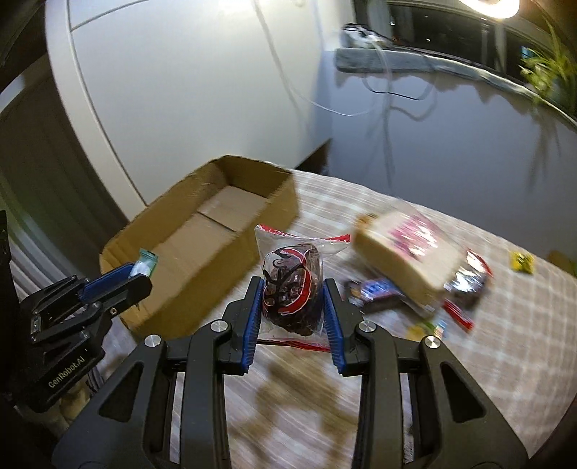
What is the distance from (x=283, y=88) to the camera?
46.8 centimetres

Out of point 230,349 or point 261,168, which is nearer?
point 230,349

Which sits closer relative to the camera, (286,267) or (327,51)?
(286,267)

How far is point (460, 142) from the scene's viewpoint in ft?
1.471

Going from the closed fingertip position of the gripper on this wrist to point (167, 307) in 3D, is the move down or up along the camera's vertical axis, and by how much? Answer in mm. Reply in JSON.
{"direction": "down", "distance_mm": 33}

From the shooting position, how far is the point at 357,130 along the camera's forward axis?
2.141ft

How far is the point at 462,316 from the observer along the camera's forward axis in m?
0.157

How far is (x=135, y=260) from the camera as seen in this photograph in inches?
10.81

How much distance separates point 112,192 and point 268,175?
240mm

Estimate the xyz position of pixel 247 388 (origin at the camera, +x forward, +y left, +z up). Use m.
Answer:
(0.158, 0.038, -0.142)

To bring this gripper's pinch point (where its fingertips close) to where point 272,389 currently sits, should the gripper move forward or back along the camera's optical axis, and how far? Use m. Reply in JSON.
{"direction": "forward", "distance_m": 0.026}

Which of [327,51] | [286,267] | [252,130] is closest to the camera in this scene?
[286,267]

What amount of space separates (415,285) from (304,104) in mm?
559

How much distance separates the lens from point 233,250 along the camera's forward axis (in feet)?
0.698

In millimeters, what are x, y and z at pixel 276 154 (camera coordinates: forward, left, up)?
(547, 34, 187)

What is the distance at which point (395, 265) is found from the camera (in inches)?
7.08

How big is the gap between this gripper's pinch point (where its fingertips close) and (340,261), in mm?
125

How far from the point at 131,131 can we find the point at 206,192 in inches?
6.49

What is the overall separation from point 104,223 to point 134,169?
0.177m

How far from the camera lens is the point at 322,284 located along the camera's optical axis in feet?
0.346

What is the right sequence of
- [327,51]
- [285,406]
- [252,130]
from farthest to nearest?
[327,51] → [252,130] → [285,406]

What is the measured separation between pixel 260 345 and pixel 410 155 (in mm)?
654

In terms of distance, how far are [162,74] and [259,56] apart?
0.224 m

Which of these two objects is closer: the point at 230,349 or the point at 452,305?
the point at 230,349

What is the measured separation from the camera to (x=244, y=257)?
0.234 m

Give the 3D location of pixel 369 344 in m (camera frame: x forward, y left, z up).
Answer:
(0.068, -0.028, -0.041)

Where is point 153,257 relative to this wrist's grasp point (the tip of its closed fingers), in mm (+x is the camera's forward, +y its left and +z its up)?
(16, 105, 14)
